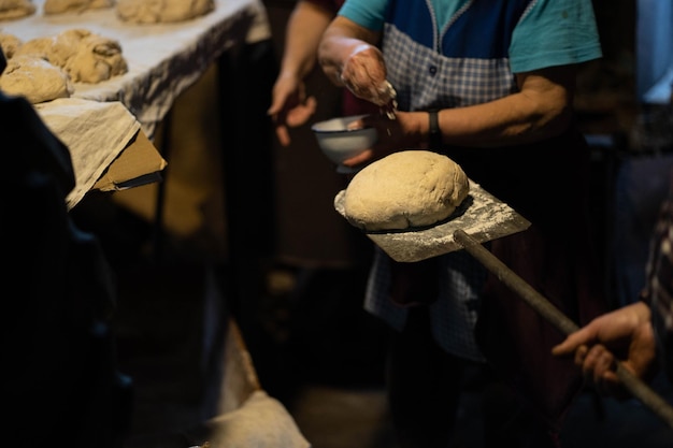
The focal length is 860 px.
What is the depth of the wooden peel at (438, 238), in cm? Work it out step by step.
Endpoints: (334, 200), (530, 224)
True size ≈ 34.6 cm
Apparent size = √((530 - 334)² + (224 - 200)²) = 197 px
Depth = focal length × true size / apparent size = 860 × 34.6 / 197 = 151.0 cm
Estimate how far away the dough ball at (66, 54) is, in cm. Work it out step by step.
Endpoints: (32, 39), (126, 71)
True size ≈ 23.3 cm
Apparent size = √((126 - 32)² + (71 - 39)²) = 99 px
Depth = focal length × true size / apparent size = 860 × 23.3 / 99 = 202.4 cm
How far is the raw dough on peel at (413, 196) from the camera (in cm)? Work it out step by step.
Endpoints: (343, 199), (468, 180)
True size ≈ 23.6 cm
Apparent size = √((468 - 343)² + (199 - 180)²) = 126 px
Depth = focal length × true size / apparent size = 860 × 23.6 / 126 = 161.1 cm
